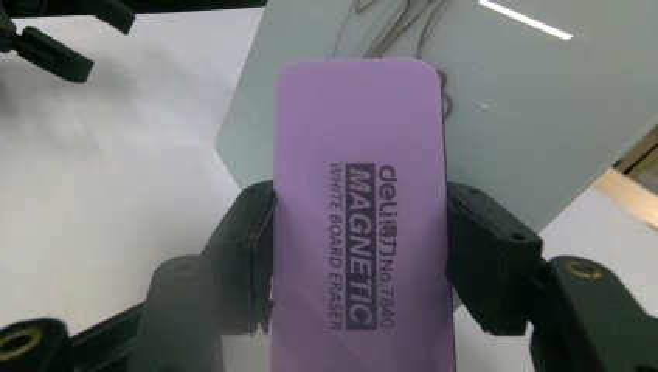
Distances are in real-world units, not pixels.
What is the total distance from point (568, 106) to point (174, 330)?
0.141 metres

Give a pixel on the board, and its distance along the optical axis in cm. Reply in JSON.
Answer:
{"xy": [503, 117], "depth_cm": 13.5}

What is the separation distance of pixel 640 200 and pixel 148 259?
462 mm

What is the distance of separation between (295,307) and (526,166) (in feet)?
0.341

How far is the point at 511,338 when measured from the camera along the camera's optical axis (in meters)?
0.209

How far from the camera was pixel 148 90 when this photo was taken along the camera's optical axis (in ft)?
1.083

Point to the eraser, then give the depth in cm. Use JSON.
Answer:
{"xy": [360, 203], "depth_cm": 8.8}

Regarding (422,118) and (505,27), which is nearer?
(422,118)

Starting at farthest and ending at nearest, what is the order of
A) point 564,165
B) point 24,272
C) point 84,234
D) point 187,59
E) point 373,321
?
point 187,59, point 84,234, point 24,272, point 564,165, point 373,321

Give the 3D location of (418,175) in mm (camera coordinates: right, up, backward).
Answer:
(23, 3, -88)

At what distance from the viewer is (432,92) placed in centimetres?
9.0

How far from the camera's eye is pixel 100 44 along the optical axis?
0.377 metres

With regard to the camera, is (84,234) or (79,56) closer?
(84,234)

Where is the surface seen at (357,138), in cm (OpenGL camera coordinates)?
(0.8, 1.2, -9.0)

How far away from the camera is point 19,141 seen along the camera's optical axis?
10.19 inches

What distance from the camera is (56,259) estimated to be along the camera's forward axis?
0.653 ft

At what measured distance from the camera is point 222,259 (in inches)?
2.77

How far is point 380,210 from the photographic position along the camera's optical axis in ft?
0.288
